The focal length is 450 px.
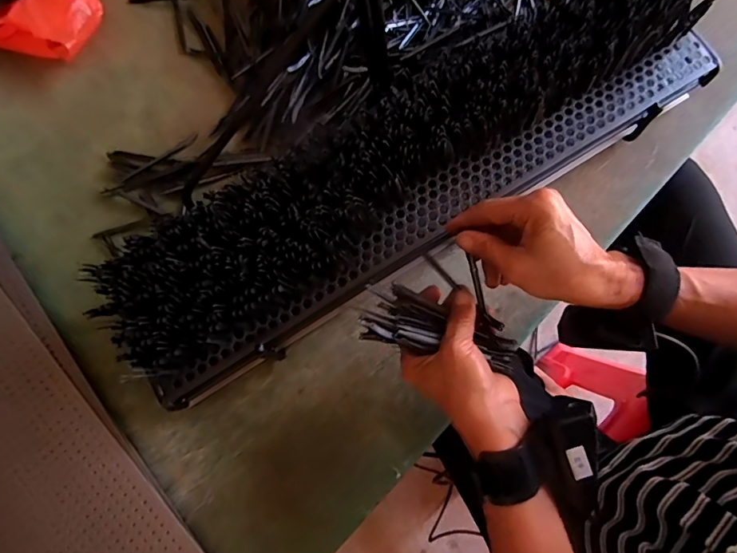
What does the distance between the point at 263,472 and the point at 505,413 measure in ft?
0.811

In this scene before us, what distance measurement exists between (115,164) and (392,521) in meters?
0.824

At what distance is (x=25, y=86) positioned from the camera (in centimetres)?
56.3

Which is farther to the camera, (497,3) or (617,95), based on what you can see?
(497,3)

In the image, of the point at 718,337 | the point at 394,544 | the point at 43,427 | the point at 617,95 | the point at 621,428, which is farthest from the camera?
the point at 394,544

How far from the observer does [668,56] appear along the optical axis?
40.4 cm

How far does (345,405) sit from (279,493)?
3.79 inches

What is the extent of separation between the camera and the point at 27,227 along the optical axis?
52.8cm

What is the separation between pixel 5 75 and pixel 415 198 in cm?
52.7

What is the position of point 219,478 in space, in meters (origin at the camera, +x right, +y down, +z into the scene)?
(-0.138, 0.190, 0.451)

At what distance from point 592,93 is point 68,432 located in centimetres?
59.5

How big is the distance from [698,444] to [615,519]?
96 millimetres

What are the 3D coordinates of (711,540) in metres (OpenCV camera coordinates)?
(0.246, 0.188, 0.314)

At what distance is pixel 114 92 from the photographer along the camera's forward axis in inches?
21.70

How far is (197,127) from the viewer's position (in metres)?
0.537

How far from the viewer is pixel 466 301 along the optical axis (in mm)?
355

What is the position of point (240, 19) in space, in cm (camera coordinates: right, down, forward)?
(-15.0, -30.7, 54.0)

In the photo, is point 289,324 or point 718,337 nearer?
point 718,337

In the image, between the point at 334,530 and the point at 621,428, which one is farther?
the point at 621,428

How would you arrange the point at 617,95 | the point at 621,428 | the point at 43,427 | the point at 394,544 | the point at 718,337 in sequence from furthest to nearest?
the point at 394,544 → the point at 621,428 → the point at 43,427 → the point at 617,95 → the point at 718,337

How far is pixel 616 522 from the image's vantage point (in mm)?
377

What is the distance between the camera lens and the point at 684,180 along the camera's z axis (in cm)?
51.8

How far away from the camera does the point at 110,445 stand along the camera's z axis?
1.508ft
